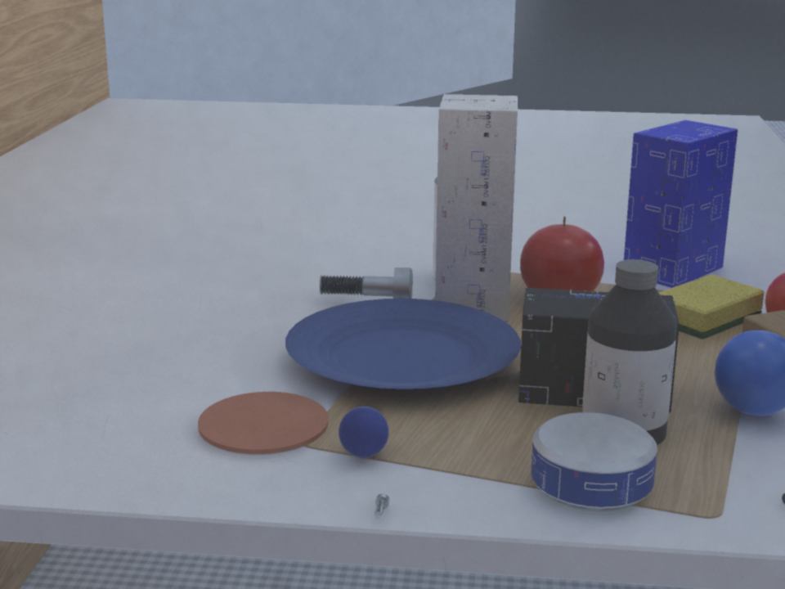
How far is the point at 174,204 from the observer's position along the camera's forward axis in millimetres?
1481

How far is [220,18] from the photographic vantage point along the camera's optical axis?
4656 mm

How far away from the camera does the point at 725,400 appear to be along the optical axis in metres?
0.910

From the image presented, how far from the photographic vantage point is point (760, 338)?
35.06 inches

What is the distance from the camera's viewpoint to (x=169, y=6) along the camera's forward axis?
4.449 m

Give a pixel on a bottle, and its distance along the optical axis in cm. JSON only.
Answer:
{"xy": [631, 351], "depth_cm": 83.2}

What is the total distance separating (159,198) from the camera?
1.506 m

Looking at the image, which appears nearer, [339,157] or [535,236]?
[535,236]

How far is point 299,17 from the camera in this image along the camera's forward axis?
499.6 cm

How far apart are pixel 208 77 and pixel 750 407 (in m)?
4.036

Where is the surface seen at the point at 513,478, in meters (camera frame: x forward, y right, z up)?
(0.817, 0.085, -0.130)

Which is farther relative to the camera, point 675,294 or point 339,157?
point 339,157

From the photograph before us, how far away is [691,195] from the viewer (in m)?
1.170

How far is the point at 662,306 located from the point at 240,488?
328mm

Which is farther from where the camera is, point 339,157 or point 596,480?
point 339,157

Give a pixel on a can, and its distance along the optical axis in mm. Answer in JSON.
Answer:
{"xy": [594, 460], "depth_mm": 769}

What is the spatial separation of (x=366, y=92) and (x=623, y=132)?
11.963ft

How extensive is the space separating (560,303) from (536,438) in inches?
6.37

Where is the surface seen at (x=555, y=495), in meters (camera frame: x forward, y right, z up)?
(0.782, 0.110, -0.135)
